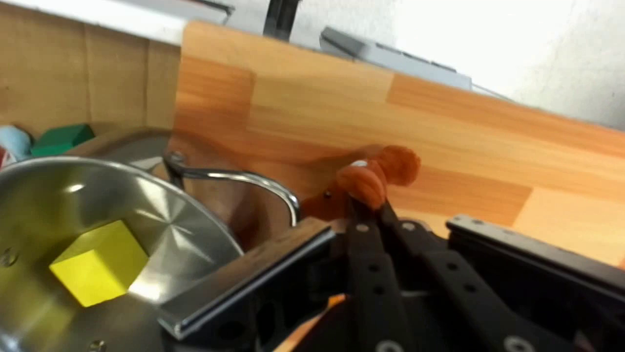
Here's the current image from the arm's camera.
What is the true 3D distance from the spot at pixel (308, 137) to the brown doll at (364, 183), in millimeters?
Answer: I'd say 54 mm.
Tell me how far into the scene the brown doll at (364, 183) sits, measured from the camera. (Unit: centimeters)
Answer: Looks like 15.6 cm.
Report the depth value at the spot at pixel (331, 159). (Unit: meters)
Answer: Roughly 0.203 m.
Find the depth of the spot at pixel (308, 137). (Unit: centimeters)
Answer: The spot at pixel (308, 137) sits about 19.6 cm away.
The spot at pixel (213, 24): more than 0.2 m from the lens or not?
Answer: no
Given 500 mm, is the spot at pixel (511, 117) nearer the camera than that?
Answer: yes
